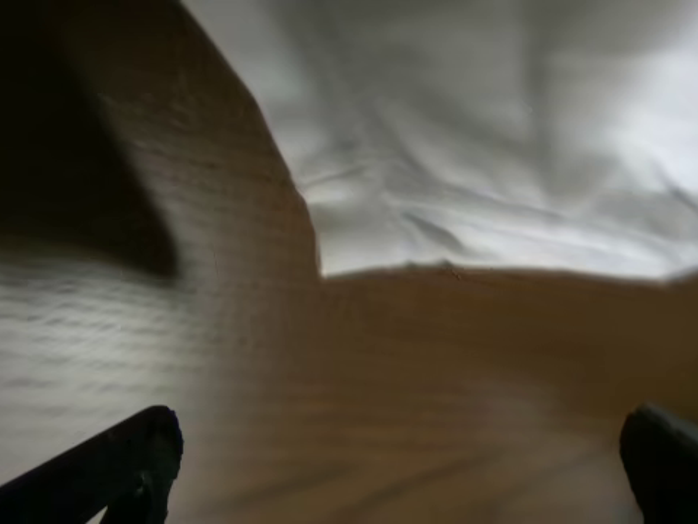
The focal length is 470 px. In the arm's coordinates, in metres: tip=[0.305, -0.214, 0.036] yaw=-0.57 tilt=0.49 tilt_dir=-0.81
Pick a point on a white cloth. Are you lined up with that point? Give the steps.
White cloth: at (605, 137)
Where the gripper would land: (321, 302)
Offset right in the image ≈ 0.094 m
Offset up in the image ≈ 0.035 m
Image right, in the arm's axes = (cos(yaw), sin(yaw)) = (cos(-0.57), sin(-0.57)) = (0.842, -0.540)
Image up, in the arm's axes = (-sin(yaw), cos(yaw)) = (0.540, 0.842)
Move = offset right × image right + offset up × image up = 0.094 × (0.842, -0.540) + 0.035 × (0.540, 0.842) = (0.098, -0.021) m
Target = tip + move = (0.305, -0.214) + (0.098, -0.021) = (0.403, -0.235) m
Length of the move = √(0.098² + (-0.021)²) = 0.100 m
Lined up (within 0.02 m)? 0.100 ≥ 0.02, so no
